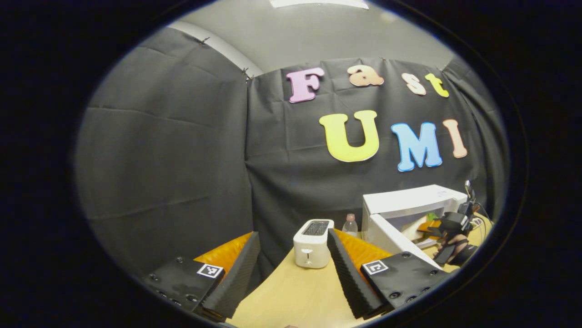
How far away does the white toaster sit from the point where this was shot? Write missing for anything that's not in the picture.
Around 0.43 m.
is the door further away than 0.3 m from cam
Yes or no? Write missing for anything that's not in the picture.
missing
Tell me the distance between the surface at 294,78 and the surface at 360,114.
It comes to 0.62 m.
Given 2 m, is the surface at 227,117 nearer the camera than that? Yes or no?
yes
